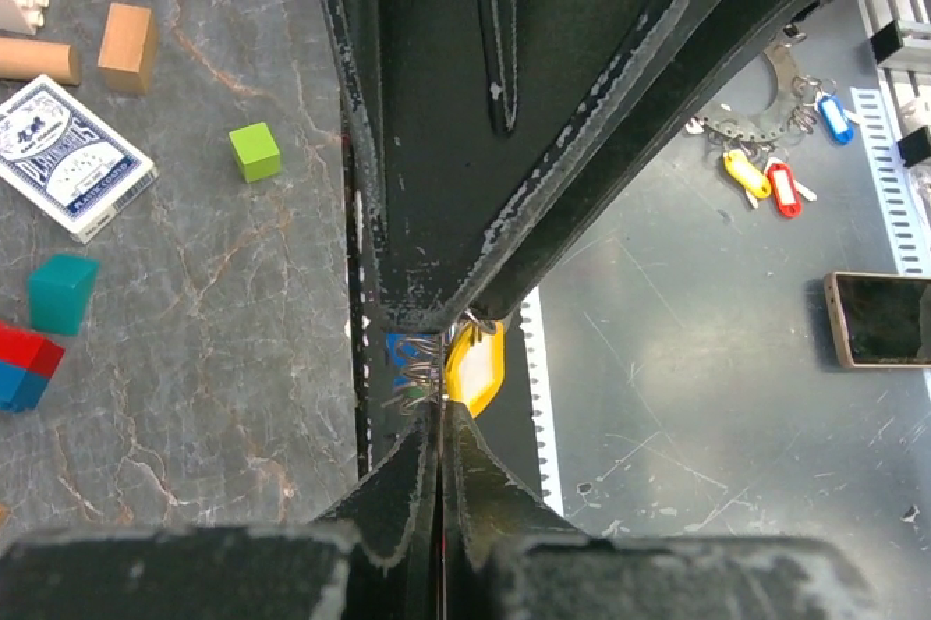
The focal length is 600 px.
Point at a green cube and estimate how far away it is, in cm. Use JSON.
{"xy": [255, 152], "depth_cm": 38.6}
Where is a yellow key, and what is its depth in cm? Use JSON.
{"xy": [744, 173], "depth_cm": 49.6}
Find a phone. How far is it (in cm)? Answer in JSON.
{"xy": [913, 321], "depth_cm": 49.1}
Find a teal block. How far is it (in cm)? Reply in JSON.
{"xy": [63, 277], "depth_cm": 34.8}
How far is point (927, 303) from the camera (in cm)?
49.9
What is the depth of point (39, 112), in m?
0.365
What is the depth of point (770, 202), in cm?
50.2
